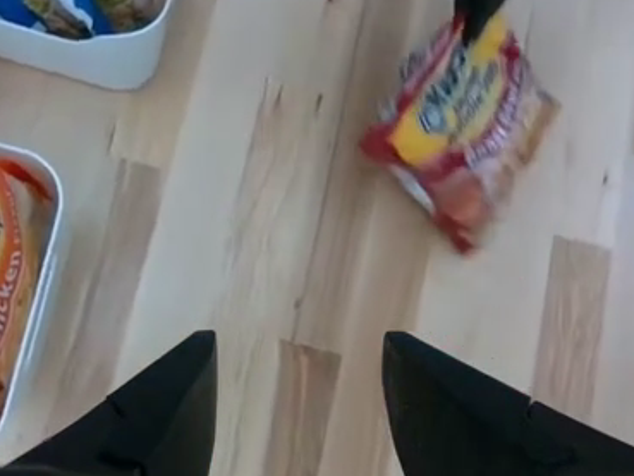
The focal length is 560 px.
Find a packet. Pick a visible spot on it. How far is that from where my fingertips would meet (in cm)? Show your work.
Where the fingertips would meet: pixel (301, 359), depth ~ 11.0 cm
Packet: pixel (468, 117), depth ~ 33.4 cm
Ahead = object depth - fingertip depth = 33.4 - 11.0 = 22.4 cm
Right of the fingertips ~ 12.2 cm
Down from the fingertips ~ -10.6 cm
Distance = sqrt(ahead**2 + right**2 + down**2) = sqrt(22.4**2 + 12.2**2 + (-10.6)**2) = 27.6 cm
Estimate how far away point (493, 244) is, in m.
0.375
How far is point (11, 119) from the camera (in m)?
0.334
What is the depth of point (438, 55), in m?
0.334
